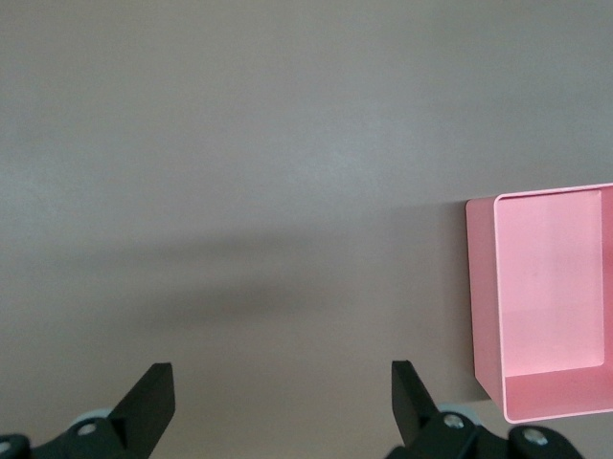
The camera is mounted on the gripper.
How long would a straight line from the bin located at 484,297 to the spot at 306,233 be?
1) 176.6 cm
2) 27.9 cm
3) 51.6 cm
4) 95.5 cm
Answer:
2
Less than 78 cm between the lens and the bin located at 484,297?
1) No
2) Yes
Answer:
2
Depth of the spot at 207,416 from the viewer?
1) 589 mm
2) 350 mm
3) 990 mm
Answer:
1
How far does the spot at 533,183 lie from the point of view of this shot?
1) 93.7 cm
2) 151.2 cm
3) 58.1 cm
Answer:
3
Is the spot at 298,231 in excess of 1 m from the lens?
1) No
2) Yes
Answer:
1
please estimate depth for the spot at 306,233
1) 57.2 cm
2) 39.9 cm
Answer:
1
